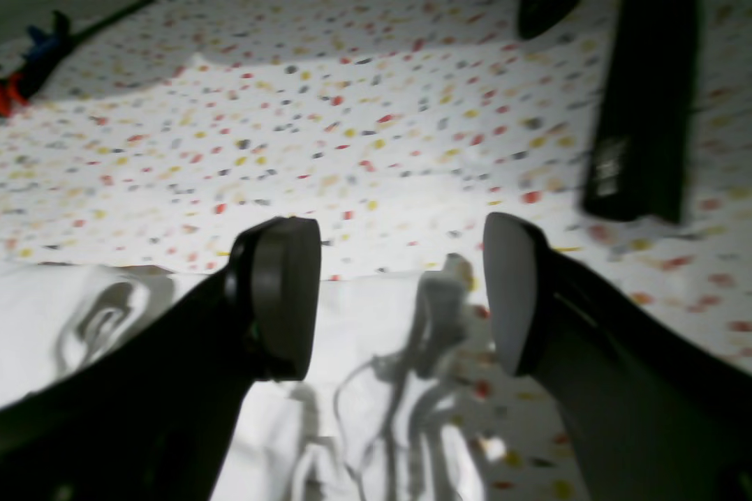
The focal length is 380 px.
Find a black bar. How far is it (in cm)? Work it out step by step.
Position in the image: (639, 111)
Opposite edges: (601, 104), (690, 114)
Size in the image = √((690 - 601)² + (114 - 104)²) = 90 px
Physical size ≈ 7.4 cm
Depth = focal length · physical size / size in the image = 380 · 7.4 / 90 = 31.2 cm
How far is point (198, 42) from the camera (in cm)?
50.7
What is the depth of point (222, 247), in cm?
37.8
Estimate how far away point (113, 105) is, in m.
0.482
